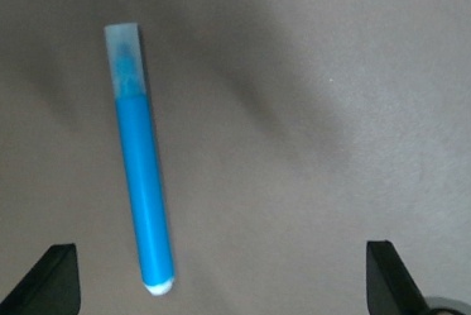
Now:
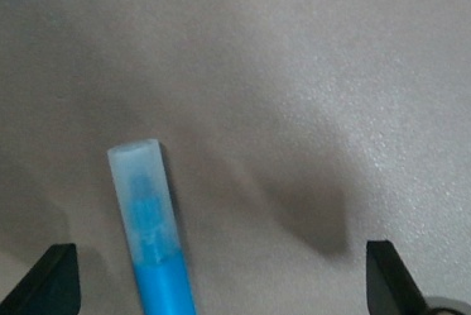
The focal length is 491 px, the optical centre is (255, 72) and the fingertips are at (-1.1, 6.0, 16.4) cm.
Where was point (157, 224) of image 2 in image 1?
[130, 74]
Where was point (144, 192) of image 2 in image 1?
[124, 54]
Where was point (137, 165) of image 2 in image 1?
[121, 36]
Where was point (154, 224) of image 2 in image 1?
[128, 74]
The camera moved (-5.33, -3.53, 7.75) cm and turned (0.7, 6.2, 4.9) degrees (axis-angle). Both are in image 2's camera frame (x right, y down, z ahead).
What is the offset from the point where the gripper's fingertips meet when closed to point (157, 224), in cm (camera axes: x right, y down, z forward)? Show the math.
Same point in image 1: (130, 74)
Lens distortion: small
With the camera's turn undone = (130, 74) rotated by (-0.7, -6.2, -4.9) degrees = (73, 94)
Parallax in y = 94 - 224 = -130 px
Pixels from centre = 94 - 72 = 22 px
Depth = (focal length * move down - pixels from centre * move ahead) / parallax = (491 * (-3.53) - 22 * 7.75) / (-130) = (-1733.23 - 170.5) / (-130) = -1903.73 / (-130) = 14.6 cm
Right of the camera = (x - centre x) * depth / focal length = (157 - 255) * 14.6 / 491 = -2.9 cm
Down from the camera = (y - centre y) * depth / focal length = (224 - 72) * 14.6 / 491 = 4.5 cm
From the fingertips = (right, down, depth) - fingertips = (-2.9, 4.5, 14.6) - (-1.1, 6.0, 16.4) = (-1.8, -1.5, -1.8) cm
Between the fingers? maybe
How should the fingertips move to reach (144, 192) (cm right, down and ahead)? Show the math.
Same point in image 1: (124, 54)
Lens distortion: small
With the camera's turn undone = (124, 54) rotated by (-0.7, -6.2, -4.9) degrees = (64, 73)
Parallax in y = 73 - 192 = -119 px
Pixels from centre = 73 - 72 = 1 px
Depth = (focal length * move down - pixels from centre * move ahead) / parallax = (491 * (-3.53) - 1 * 7.75) / (-119) = (-1733.23 - 7.75) / (-119) = -1740.98 / (-119) = 14.6 cm
Right of the camera = (x - centre x) * depth / focal length = (144 - 255) * 14.6 / 491 = -3.3 cm
Down from the camera = (y - centre y) * depth / focal length = (192 - 72) * 14.6 / 491 = 3.6 cm
From the fingertips = (right, down, depth) - fingertips = (-3.3, 3.6, 14.6) - (-1.1, 6.0, 16.4) = (-2.2, -2.4, -1.8) cm
Between the fingers? no
